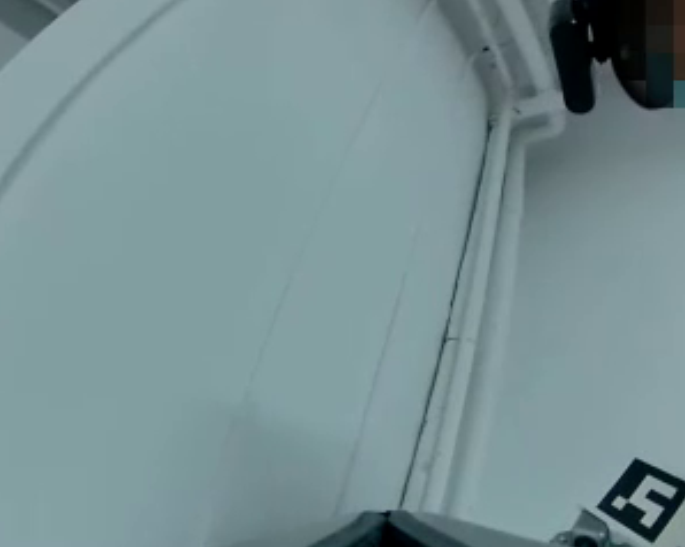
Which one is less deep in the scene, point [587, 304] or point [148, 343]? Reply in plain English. Point [148, 343], I think.
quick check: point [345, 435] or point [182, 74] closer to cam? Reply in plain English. Point [182, 74] sits closer.
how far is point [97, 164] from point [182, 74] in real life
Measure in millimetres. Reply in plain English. Looks like 218 mm.
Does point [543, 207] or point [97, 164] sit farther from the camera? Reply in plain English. The more distant is point [543, 207].
